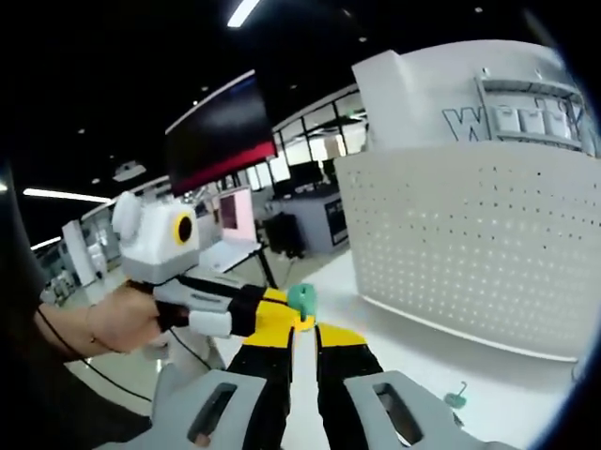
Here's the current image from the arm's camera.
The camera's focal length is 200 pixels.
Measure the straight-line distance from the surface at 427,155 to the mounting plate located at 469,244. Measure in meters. Around 0.157 metres.
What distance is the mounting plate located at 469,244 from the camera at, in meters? Around 0.237 metres.
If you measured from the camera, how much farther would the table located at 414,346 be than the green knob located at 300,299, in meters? Around 0.161 metres.
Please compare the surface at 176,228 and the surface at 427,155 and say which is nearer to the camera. The surface at 176,228.
